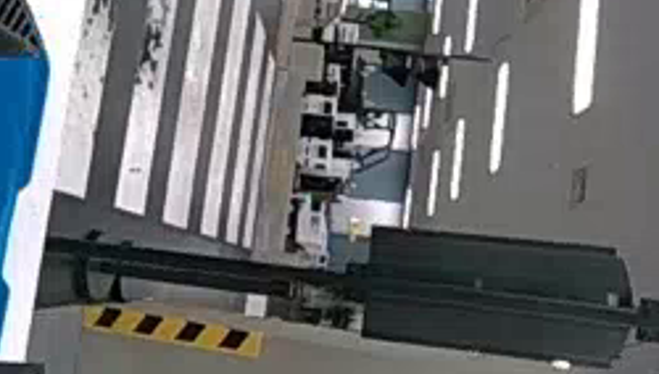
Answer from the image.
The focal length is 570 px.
In the real scene, the point at (525, 183) and the point at (214, 169) are separated by 3.0 m, point to point.
The camera sees the point at (336, 130) at a depth of 9.7 m.
Between the point at (525, 183) and the point at (657, 159), the one more in the foreground is the point at (657, 159).
A string stretched from the point at (657, 159) to the point at (336, 130) would measure 6.6 m.
From the viewpoint of this photo, the point at (586, 254) is 1.7 m away.
The distance from the camera to the point at (549, 177) comes out to 5.1 m.
